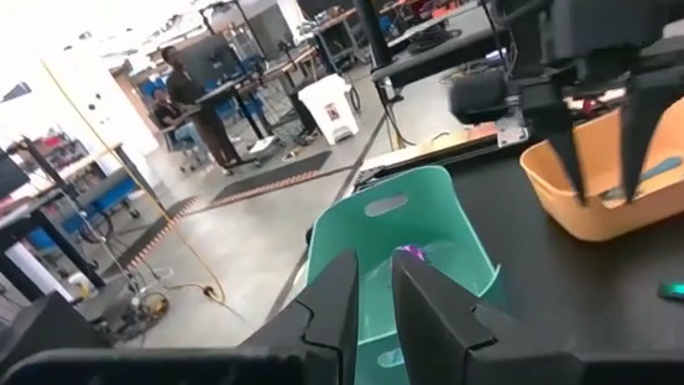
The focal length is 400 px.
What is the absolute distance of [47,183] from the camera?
300.1cm

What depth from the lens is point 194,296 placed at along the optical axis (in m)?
2.753

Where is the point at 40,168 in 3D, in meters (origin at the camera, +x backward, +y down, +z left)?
(-2.983, -0.178, 2.284)

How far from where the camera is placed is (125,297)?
9.817 feet

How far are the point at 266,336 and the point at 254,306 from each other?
2409 millimetres

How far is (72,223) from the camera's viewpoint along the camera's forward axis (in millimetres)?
3306

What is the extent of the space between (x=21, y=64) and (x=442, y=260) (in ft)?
18.432

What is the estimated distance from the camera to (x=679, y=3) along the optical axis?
8.11 inches

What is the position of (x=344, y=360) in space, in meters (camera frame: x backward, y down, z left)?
(-0.063, 0.027, 0.000)

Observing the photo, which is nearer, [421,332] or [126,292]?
[421,332]

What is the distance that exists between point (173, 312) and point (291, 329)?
2979mm

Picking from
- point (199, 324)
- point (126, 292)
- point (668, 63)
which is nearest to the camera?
point (668, 63)

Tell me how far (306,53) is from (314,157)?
1.749 m

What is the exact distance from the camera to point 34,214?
2.918 metres

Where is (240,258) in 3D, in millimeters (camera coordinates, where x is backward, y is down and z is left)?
(-2944, 483, 748)

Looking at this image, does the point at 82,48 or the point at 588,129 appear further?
the point at 82,48

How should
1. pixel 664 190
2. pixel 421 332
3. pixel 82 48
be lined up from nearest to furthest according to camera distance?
pixel 421 332, pixel 664 190, pixel 82 48

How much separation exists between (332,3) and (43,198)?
13.471 feet

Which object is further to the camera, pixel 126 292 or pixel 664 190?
pixel 126 292

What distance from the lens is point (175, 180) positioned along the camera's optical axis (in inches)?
216.35

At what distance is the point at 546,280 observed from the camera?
1.439 feet

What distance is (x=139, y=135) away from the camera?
5.253m

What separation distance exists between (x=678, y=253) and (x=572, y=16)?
0.955 feet
